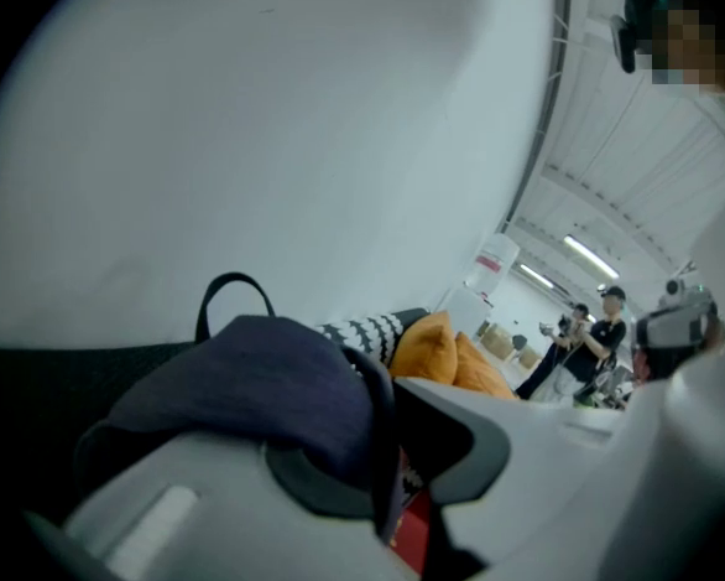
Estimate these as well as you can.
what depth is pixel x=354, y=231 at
307mm
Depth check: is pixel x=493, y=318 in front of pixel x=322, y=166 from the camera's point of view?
No
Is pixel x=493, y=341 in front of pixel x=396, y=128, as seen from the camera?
No
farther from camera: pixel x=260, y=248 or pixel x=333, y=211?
Pixel x=333, y=211
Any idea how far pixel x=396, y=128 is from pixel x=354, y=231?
179mm
